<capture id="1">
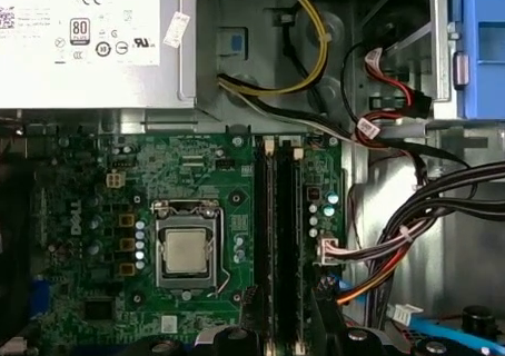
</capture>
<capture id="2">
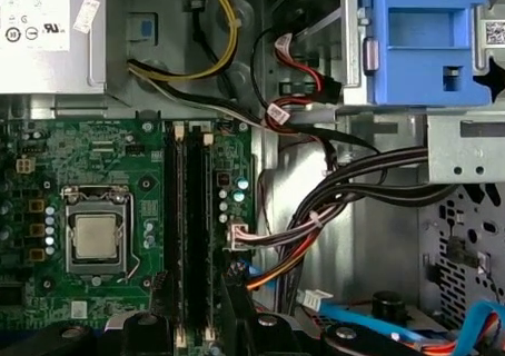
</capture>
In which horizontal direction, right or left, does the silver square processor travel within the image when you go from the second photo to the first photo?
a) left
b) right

b) right

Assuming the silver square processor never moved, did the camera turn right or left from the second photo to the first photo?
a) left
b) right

a) left

